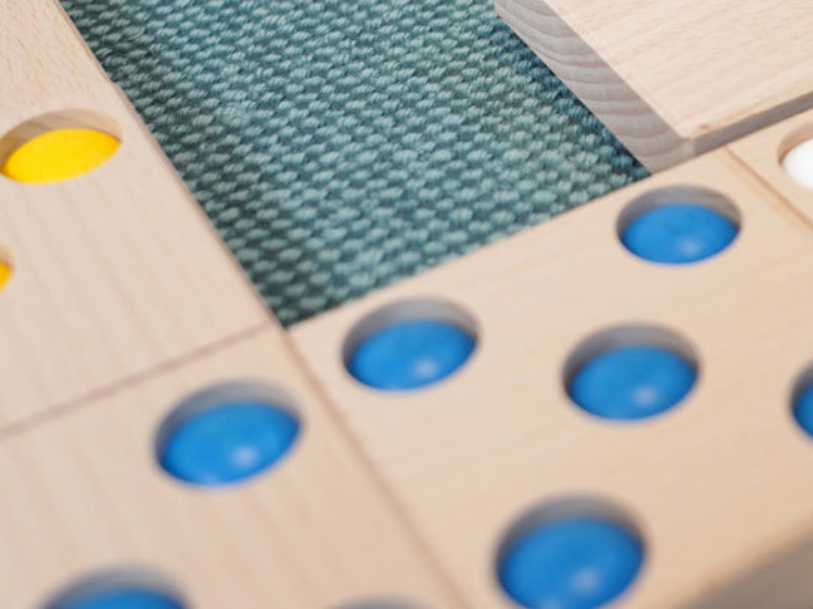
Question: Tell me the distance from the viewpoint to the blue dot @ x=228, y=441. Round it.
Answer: 12 inches.

